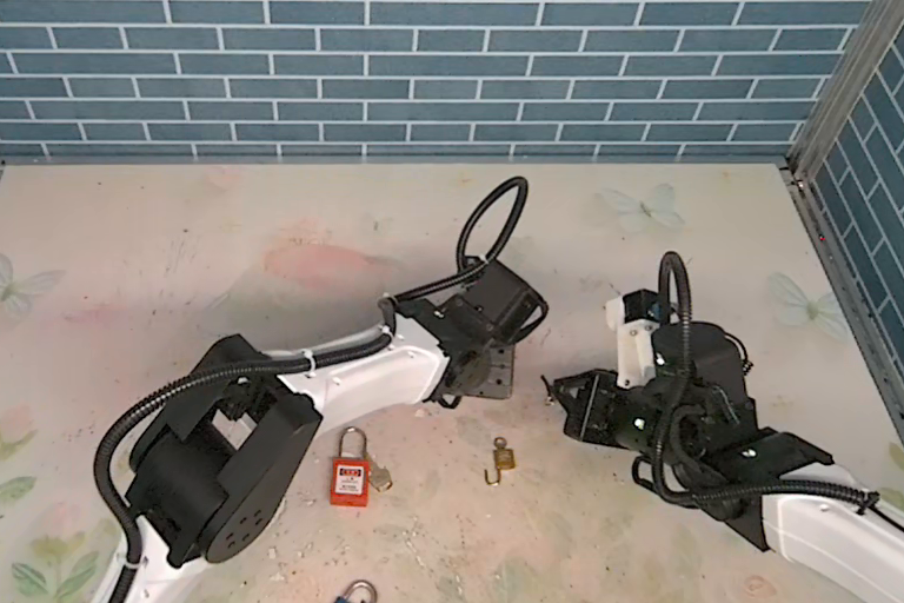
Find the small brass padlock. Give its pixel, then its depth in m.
(504, 457), 0.942 m
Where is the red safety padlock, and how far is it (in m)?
(351, 475), 0.917 m
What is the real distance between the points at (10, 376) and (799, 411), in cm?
92.7
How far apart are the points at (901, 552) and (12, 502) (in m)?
0.80
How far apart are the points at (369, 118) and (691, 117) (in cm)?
45.5
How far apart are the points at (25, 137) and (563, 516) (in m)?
0.88
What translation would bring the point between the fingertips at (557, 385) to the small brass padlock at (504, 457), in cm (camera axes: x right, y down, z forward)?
-4.4, 8.8, 6.0
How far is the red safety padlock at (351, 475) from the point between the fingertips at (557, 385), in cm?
23.6
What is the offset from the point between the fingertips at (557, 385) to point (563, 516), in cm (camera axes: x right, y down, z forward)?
1.2, 14.2, 2.8
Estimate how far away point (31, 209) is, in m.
1.19
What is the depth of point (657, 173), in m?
1.23
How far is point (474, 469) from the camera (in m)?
0.94
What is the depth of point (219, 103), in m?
1.19
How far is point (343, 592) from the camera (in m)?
0.85
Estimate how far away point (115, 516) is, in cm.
56.5
